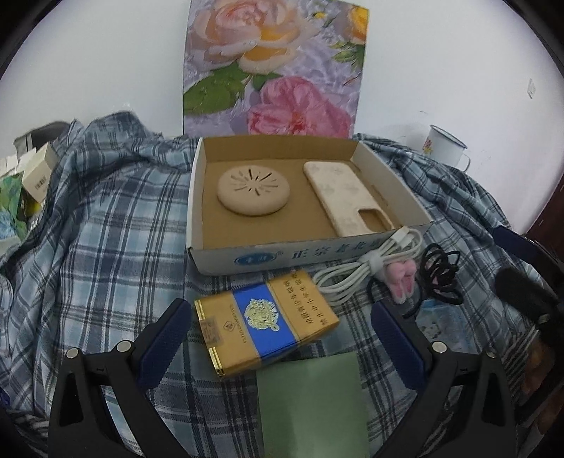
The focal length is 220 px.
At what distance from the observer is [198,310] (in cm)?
12.3

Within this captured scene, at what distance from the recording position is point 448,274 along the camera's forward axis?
0.543ft

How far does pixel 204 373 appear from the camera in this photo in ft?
0.364

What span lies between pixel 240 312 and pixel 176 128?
1.189 ft

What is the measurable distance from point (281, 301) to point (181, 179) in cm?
20.2

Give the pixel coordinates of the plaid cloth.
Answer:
(113, 229)

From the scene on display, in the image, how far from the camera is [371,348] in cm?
14.0

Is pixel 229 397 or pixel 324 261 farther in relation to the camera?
pixel 324 261

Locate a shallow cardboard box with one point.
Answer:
[392, 186]

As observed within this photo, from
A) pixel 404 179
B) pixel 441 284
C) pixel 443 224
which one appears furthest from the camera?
pixel 404 179

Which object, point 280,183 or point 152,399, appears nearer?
point 152,399

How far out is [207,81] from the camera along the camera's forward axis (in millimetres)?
257

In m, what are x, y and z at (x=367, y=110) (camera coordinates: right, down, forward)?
(0.185, -0.273, 0.380)

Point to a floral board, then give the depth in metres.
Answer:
(275, 67), 0.257 metres

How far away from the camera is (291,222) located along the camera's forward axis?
8.54 inches

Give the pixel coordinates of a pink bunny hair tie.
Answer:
[400,282]

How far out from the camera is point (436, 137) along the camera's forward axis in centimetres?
34.2

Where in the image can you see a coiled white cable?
(374, 264)

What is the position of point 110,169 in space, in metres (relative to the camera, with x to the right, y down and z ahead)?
(-0.242, -0.095, 0.224)

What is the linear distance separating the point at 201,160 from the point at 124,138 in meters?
0.167

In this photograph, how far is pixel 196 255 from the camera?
0.140 meters

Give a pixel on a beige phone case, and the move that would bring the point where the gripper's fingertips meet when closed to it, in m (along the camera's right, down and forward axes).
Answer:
(347, 199), offset (0.075, -0.078, 0.106)

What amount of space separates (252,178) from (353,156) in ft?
0.580
